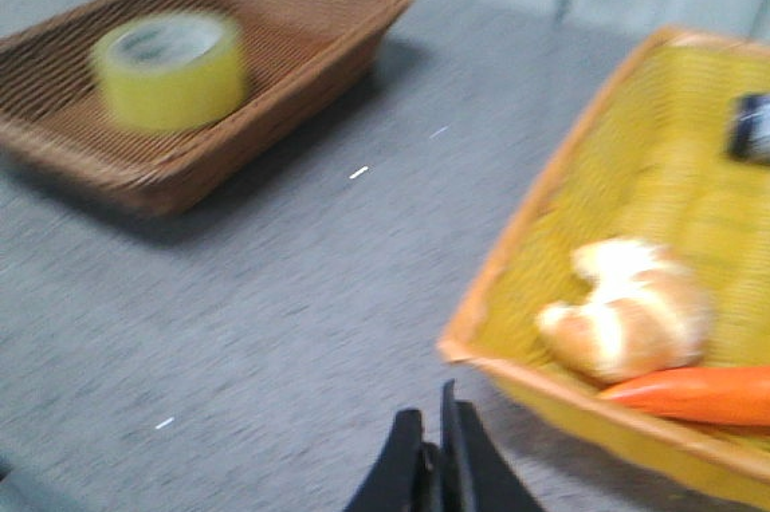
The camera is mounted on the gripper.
Next: the bread roll or the brown basket @ (314, 24), which is closer to the camera? Answer: The bread roll
What width must the gripper clear to close on the tape? (in mm) Answer: 111 millimetres
Range to the tape? (in mm) Answer: 500 millimetres
